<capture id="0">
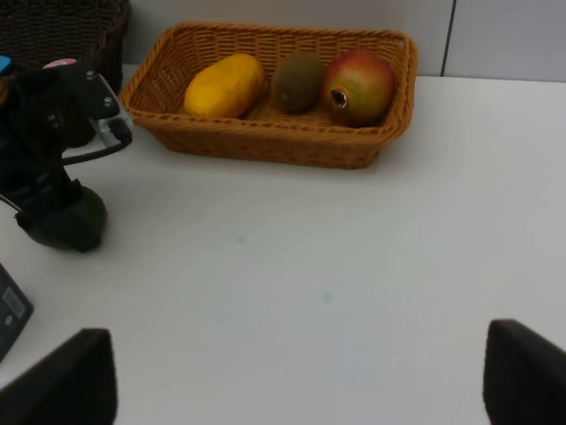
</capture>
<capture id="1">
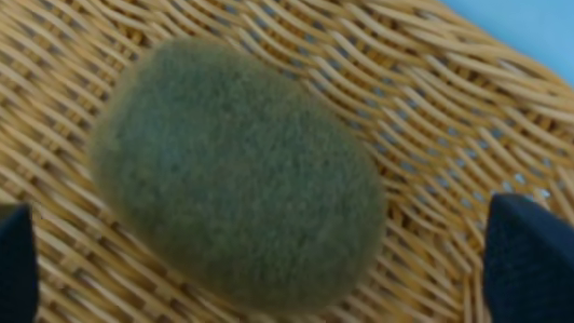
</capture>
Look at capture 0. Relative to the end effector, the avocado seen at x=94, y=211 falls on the left.
